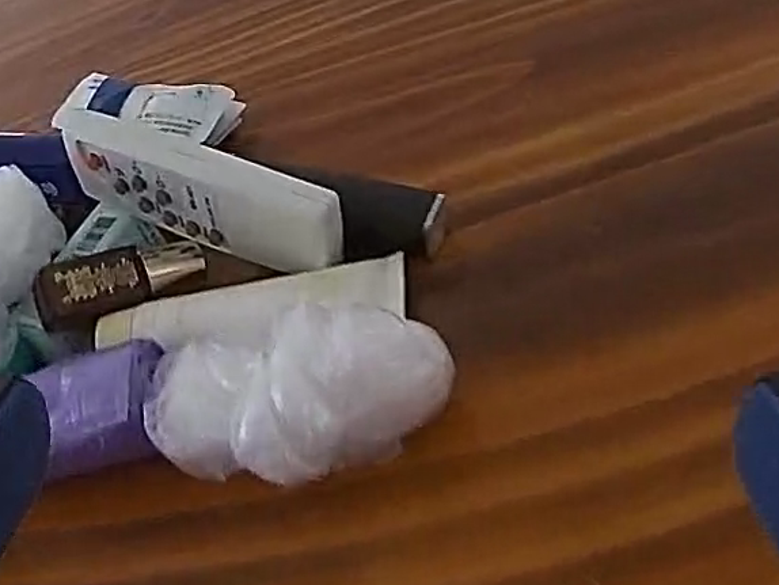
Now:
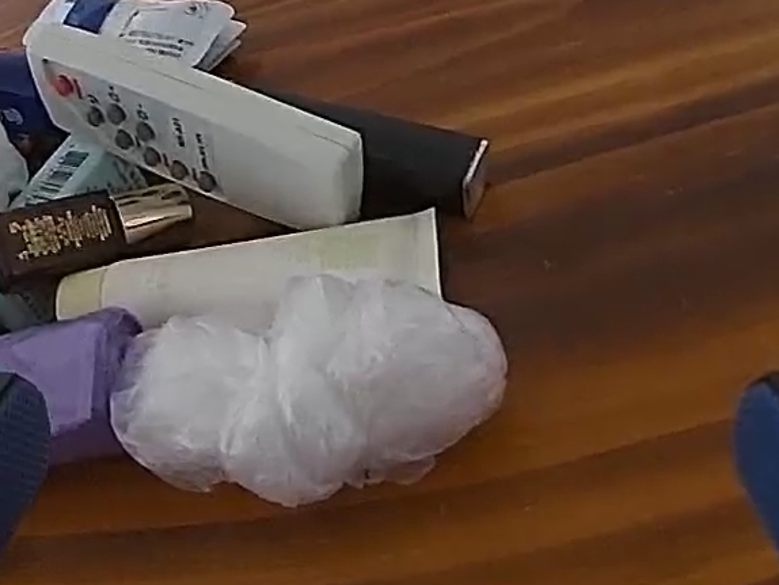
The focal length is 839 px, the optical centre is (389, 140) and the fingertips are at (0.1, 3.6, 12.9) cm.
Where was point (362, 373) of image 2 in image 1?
[335, 371]
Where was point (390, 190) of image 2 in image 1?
[365, 238]
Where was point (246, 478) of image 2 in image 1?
[250, 461]
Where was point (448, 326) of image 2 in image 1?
[402, 334]
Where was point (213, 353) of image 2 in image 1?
[222, 366]
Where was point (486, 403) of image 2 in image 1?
[437, 394]
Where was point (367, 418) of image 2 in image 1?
[341, 407]
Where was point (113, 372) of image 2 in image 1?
[144, 386]
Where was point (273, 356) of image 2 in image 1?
[268, 364]
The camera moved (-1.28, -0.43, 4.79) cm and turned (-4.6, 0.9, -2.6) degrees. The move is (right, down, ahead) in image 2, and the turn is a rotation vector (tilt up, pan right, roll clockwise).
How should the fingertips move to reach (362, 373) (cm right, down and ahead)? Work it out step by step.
Same point in image 1: (335, 371)
Lens distortion: small
With the camera's turn undone = (335, 371) rotated by (4.6, -0.9, 2.6) degrees = (314, 297)
Parallax in y = 297 - 373 = -76 px
Pixels from centre = 297 - 140 = 157 px
Depth = (focal length · move down - pixels from centre · move ahead) / parallax = (839 · (-0.43) - 157 · 4.79) / (-76) = (-360.77 - 752.03) / (-76) = -1112.8 / (-76) = 14.6 cm
Right of the camera = (x - centre x) · depth / focal length = (362 - 389) · 14.6 / 839 = -0.5 cm
Down from the camera = (y - centre y) · depth / focal length = (373 - 140) · 14.6 / 839 = 4.1 cm
From the fingertips = (right, down, depth) - fingertips = (-0.5, 4.1, 14.6) - (0.1, 3.6, 12.9) = (-0.6, 0.5, 1.7) cm
Would closing now pinch that exact spot? maybe
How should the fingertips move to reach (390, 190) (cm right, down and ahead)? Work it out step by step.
Same point in image 1: (365, 238)
Lens distortion: small
With the camera's turn undone = (365, 238) rotated by (4.6, -0.9, 2.6) degrees = (349, 169)
Parallax in x = 349 - 390 = -41 px
Pixels from centre = 349 - 389 = -40 px
Depth = (focal length · move right - pixels from centre · move ahead) / parallax = (839 · (-1.28) - (-40) · 4.79) / (-41) = (-1073.92 - (-191.6)) / (-41) = -882.32 / (-41) = 21.5 cm
Right of the camera = (x - centre x) · depth / focal length = (390 - 389) · 21.5 / 839 = 0.0 cm
Down from the camera = (y - centre y) · depth / focal length = (190 - 140) · 21.5 / 839 = 1.3 cm
From the fingertips = (right, down, depth) - fingertips = (0.0, 1.3, 21.5) - (0.1, 3.6, 12.9) = (-0.1, -2.3, 8.6) cm
Would closing now pinch that exact spot? no
